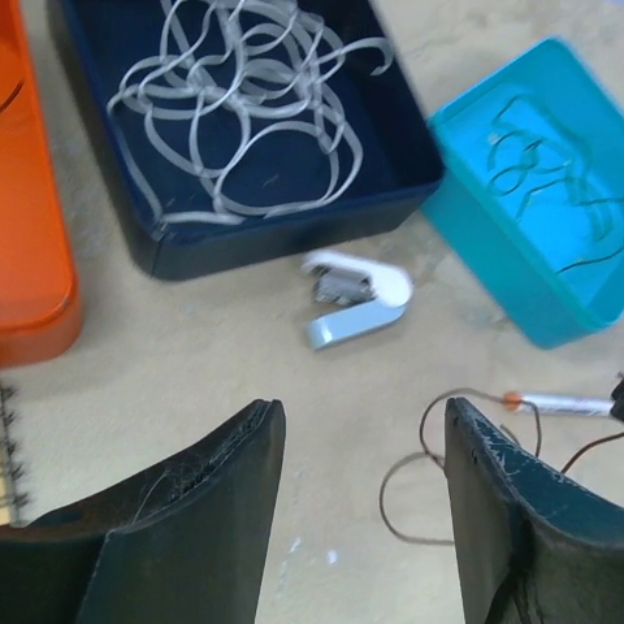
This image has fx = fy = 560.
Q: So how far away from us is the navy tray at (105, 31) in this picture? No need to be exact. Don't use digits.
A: thirty-three centimetres
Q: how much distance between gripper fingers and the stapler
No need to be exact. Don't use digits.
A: nineteen centimetres
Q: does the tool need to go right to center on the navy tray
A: nope
